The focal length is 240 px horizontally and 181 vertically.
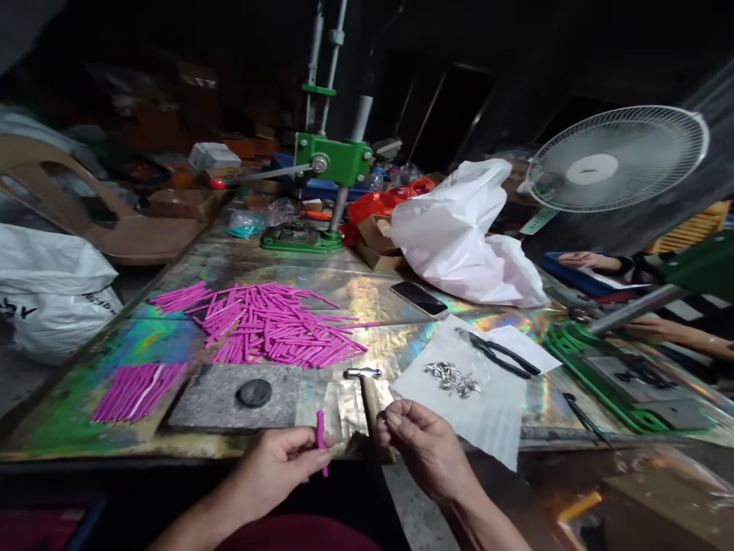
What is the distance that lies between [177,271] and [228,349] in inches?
13.36

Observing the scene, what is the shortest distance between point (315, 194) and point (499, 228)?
1.964m

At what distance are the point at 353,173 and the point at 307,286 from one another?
40.8 centimetres

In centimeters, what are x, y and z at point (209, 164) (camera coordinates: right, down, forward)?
(-84.7, -78.9, 116.9)

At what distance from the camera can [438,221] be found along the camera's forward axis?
572mm

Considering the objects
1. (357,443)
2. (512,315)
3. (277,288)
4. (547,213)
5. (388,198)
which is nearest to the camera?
(357,443)

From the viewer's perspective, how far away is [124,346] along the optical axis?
360 mm

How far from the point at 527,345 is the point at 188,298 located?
30.47 inches

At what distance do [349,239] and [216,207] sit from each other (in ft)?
2.821

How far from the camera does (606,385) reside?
52.2 cm

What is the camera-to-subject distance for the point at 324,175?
620 mm

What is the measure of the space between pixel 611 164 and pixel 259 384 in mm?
1378

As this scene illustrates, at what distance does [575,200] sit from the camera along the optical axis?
117.5 centimetres

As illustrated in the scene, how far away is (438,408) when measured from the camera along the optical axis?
0.412 metres

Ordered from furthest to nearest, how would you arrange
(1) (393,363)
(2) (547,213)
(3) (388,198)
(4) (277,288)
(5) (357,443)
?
(2) (547,213) > (3) (388,198) > (4) (277,288) > (1) (393,363) > (5) (357,443)

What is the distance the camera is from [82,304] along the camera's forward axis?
1.803ft

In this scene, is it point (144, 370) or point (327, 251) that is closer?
point (144, 370)

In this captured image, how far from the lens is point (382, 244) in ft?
2.388

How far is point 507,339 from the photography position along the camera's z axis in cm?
59.7

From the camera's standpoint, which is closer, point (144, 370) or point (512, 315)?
point (144, 370)

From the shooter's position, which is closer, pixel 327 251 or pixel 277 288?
pixel 277 288

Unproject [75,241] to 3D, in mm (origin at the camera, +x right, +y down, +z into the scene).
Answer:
(-897, -140, 601)

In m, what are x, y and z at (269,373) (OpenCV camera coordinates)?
(-0.146, 0.192, 0.331)
